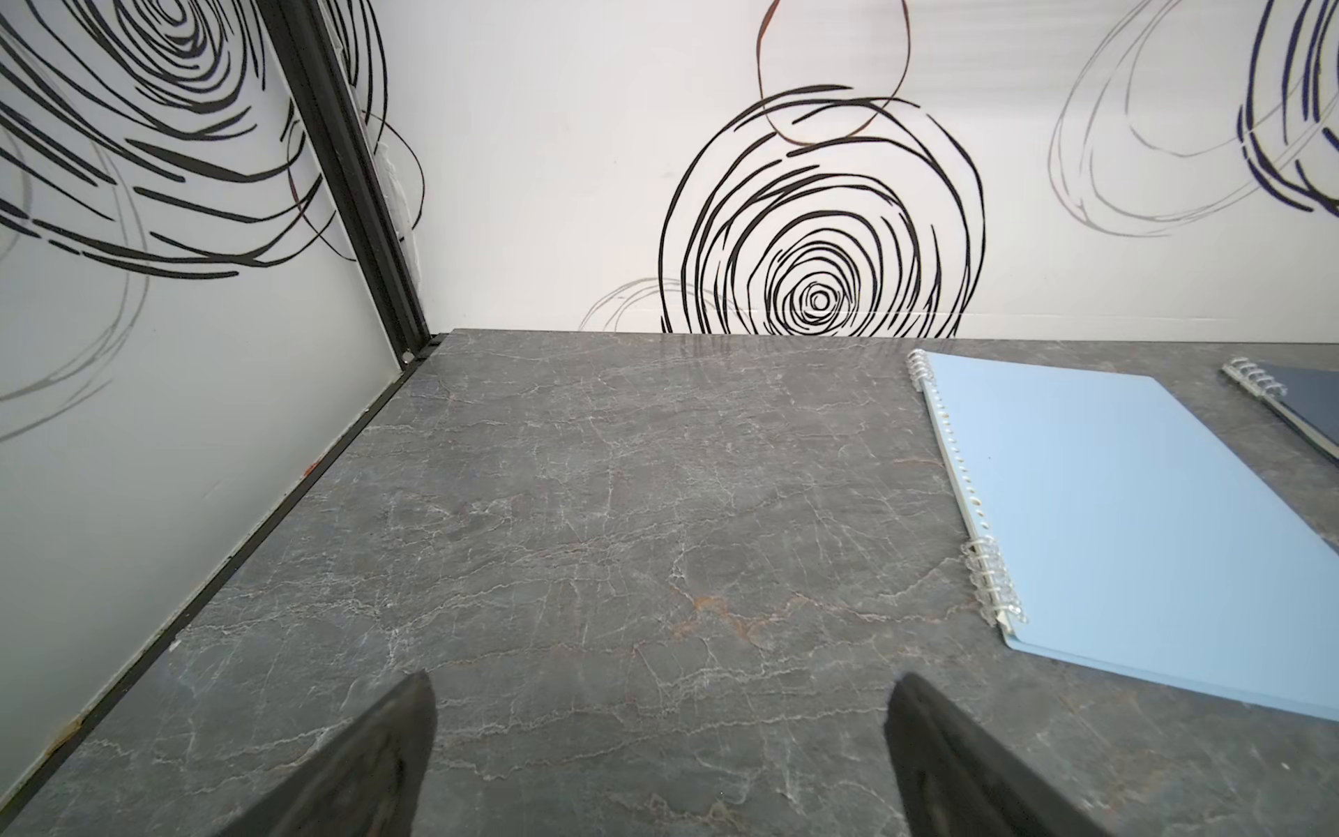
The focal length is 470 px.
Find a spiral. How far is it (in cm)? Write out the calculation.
Position in the image: (830, 236)
Edge pixels: (668, 208), (983, 212)
Apparent size = sqrt((983 - 668)^2 + (212 - 208)^2) = 315 px
Real size: about 29.1 cm
Depth = focal length * real size / apparent size = 470 * 29.1 / 315 = 43.4 cm
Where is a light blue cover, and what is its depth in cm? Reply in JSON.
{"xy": [1174, 577], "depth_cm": 24.6}
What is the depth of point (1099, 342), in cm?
43.5
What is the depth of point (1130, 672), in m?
0.209
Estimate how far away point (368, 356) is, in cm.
45.7
